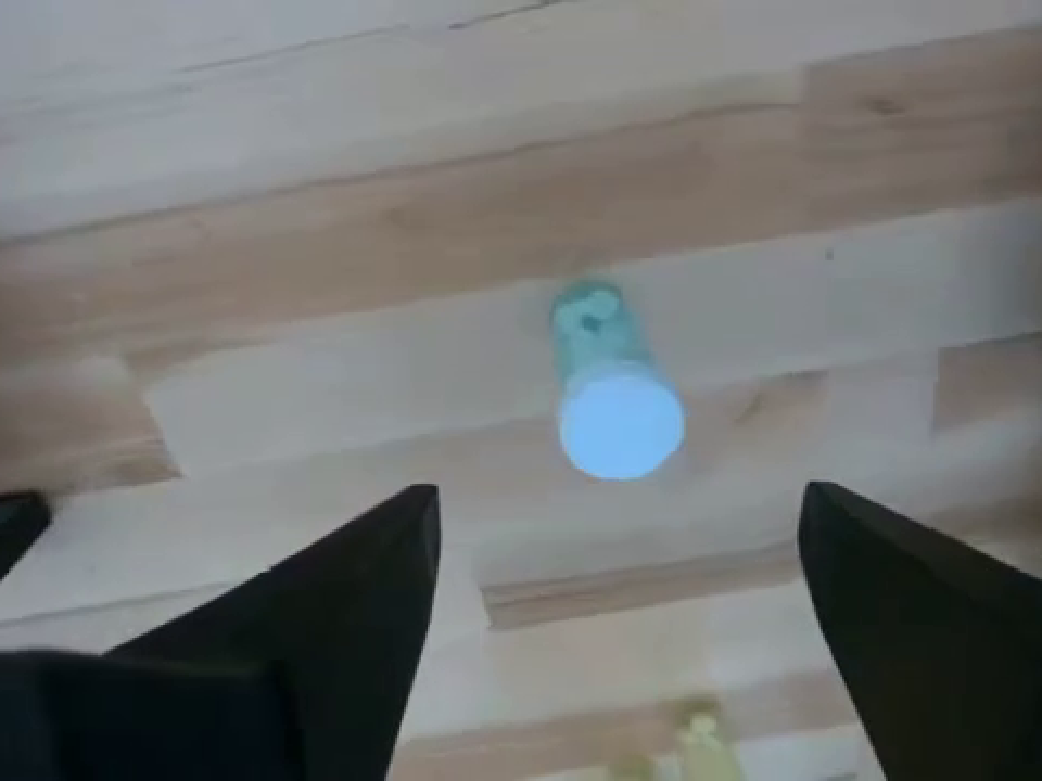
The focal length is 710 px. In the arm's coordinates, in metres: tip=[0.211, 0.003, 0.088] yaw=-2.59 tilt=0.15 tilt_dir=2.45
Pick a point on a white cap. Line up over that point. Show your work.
White cap: at (619, 408)
Spot straight below the gripper: (601, 378)
Gap right in the picture: about 0.004 m
Gap up in the picture: about -0.006 m
Picture right, in the arm's axes = (cos(yaw), sin(yaw)) = (cos(-2.59), sin(-2.59)) = (-0.852, -0.524)
Picture up, in the arm's axes = (-sin(yaw), cos(yaw)) = (0.524, -0.852)
Move = gap right * picture right + gap up * picture up = 0.004 * (-0.852, -0.524) + (-0.006) * (0.524, -0.852) = (-0.007, 0.003) m
New position = tip + move = (0.211, 0.003) + (-0.007, 0.003) = (0.204, 0.006) m
Distance to move = sqrt((-0.007)^2 + 0.003^2) = 0.008 m
Lined up before the move (within 0.02 m)? 0.008 < 0.02, so yes
